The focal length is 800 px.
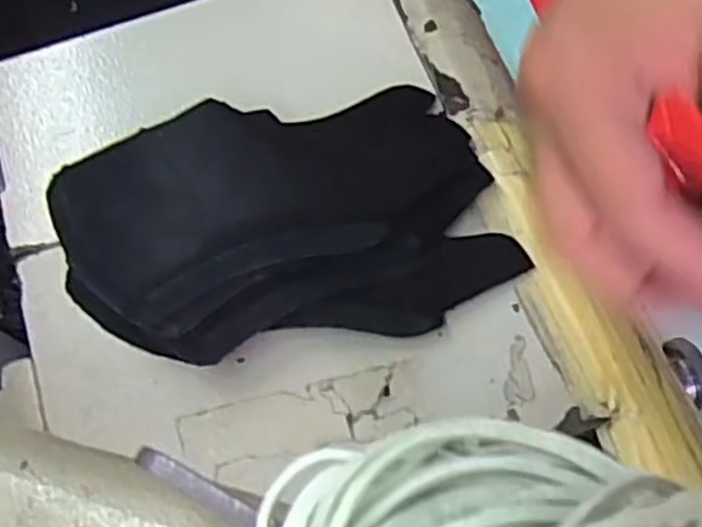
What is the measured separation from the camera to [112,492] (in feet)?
0.500

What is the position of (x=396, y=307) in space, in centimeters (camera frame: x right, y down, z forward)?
(1.6, 1.5, 27.6)

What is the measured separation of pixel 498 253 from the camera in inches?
11.33

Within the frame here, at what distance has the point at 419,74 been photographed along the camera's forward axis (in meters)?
0.320

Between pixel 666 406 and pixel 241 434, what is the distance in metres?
0.145

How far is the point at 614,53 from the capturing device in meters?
0.185

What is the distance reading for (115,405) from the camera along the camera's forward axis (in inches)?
10.95

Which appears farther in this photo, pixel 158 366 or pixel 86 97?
pixel 86 97

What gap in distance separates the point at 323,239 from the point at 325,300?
21 millimetres

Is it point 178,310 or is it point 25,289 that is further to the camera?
point 25,289

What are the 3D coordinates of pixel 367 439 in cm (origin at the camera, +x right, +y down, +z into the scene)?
(0.6, 5.9, 26.8)

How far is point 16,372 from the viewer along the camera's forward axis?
0.285 meters

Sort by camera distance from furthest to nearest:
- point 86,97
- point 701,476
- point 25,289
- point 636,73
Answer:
point 86,97 → point 25,289 → point 701,476 → point 636,73

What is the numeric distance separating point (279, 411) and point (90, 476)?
0.396ft

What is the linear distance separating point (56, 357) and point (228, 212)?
0.272 ft

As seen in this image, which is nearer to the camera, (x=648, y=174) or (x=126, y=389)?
(x=648, y=174)

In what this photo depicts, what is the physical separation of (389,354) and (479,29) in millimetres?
152

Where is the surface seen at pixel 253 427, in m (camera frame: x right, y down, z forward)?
(-0.033, 0.056, 0.272)

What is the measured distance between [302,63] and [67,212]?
10.9cm

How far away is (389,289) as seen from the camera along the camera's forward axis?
0.275m

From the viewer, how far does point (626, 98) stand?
0.187 meters

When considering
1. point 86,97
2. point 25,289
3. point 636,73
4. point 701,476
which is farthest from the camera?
point 86,97

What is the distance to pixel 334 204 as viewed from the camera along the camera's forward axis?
0.274 meters
